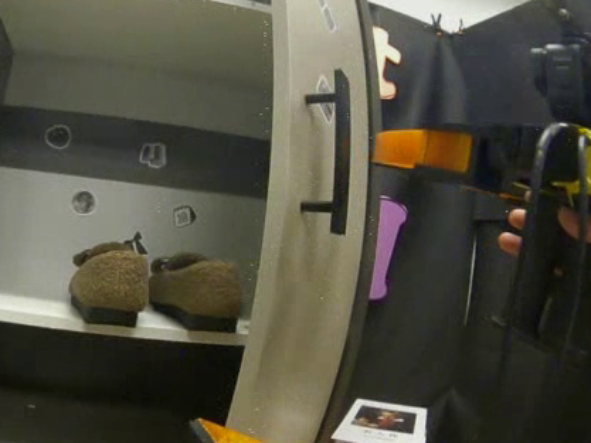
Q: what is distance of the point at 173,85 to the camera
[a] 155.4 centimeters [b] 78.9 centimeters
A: [b] 78.9 centimeters
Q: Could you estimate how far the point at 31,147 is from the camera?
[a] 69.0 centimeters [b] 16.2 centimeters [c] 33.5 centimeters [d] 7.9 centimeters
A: [a] 69.0 centimeters
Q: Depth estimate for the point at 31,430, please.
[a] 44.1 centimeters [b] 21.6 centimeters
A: [a] 44.1 centimeters
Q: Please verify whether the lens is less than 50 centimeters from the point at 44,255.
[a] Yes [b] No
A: [b] No
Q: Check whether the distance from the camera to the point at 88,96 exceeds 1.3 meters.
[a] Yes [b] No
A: [b] No
